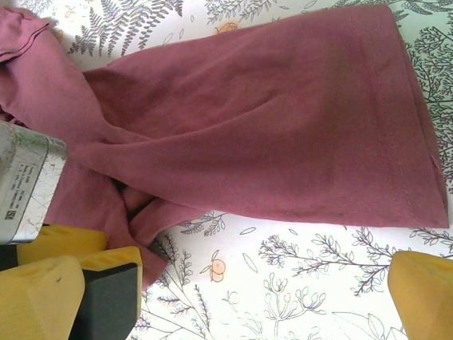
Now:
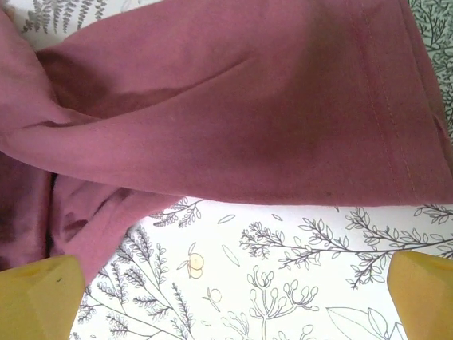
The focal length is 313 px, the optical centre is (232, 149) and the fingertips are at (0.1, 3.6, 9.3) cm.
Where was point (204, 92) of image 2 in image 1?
[239, 122]
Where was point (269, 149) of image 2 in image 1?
[291, 174]
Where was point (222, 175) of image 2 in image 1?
[251, 194]
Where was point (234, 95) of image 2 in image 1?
[264, 127]
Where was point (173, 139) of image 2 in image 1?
[210, 160]
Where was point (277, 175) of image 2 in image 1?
[298, 197]
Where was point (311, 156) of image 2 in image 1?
[327, 182]
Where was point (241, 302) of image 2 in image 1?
[257, 304]
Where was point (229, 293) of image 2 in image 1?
[246, 296]
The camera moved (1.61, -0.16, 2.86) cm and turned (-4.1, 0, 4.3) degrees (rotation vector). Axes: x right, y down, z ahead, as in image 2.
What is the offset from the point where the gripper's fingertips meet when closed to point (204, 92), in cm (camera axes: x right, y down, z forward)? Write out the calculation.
Same point in image 1: (239, 122)
Lens distortion: small
With the camera's turn undone = (239, 122) rotated by (4.1, 0, -4.3) degrees = (236, 99)
Disparity in x = 236 - 204 = 32 px
Pixels from centre = 236 - 232 = 4 px
Depth = (focal length * move right - pixels from centre * move ahead) / disparity = (313 * 1.61 - 4 * 2.86) / 32 = (503.93 - 11.44) / 32 = 492.49 / 32 = 15.4 cm
Right of the camera = (x - centre x) * depth / focal length = (204 - 232) * 15.4 / 313 = -1.4 cm
Down from the camera = (y - centre y) * depth / focal length = (92 - 149) * 15.4 / 313 = -2.8 cm
From the fingertips = (right, down, depth) - fingertips = (-1.4, -2.8, 15.4) - (0.1, 3.6, 9.3) = (-1.5, -6.4, 6.1) cm
Is that point where the fingertips would close? no
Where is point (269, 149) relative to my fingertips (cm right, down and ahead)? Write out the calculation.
Same point in image 1: (291, 174)
Lens distortion: small
With the camera's turn undone = (291, 174) rotated by (4.1, 0, -4.3) degrees = (292, 147)
Disparity in x = 292 - 269 = 23 px
Pixels from centre = 292 - 232 = 60 px
Depth = (focal length * move right - pixels from centre * move ahead) / disparity = (313 * 1.61 - 60 * 2.86) / 23 = (503.93 - 171.6) / 23 = 332.33 / 23 = 14.4 cm
Right of the camera = (x - centre x) * depth / focal length = (269 - 232) * 14.4 / 313 = 1.7 cm
Down from the camera = (y - centre y) * depth / focal length = (149 - 149) * 14.4 / 313 = 0.0 cm
From the fingertips = (right, down, depth) - fingertips = (1.7, 0.0, 14.4) - (0.1, 3.6, 9.3) = (1.6, -3.6, 5.1) cm
Is that point where the fingertips would close? no
